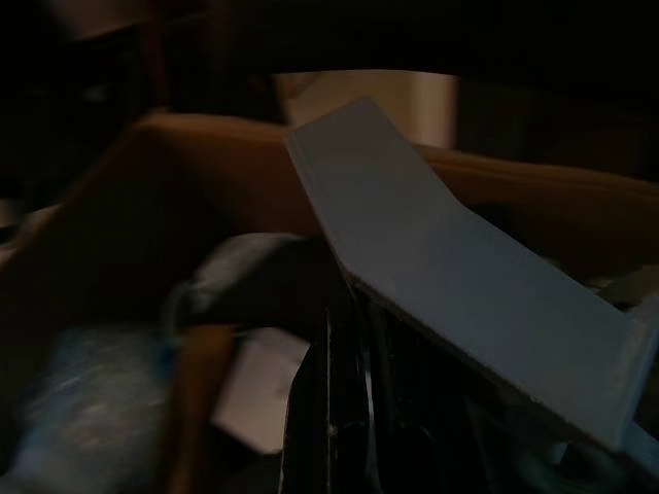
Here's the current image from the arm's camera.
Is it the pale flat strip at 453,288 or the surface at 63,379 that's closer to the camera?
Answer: The pale flat strip at 453,288.
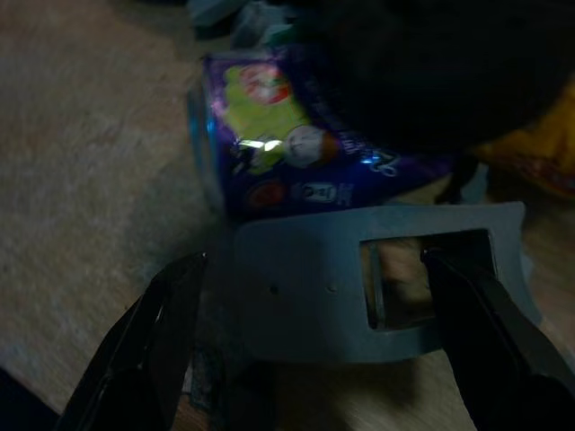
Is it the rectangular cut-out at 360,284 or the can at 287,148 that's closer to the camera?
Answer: The rectangular cut-out.
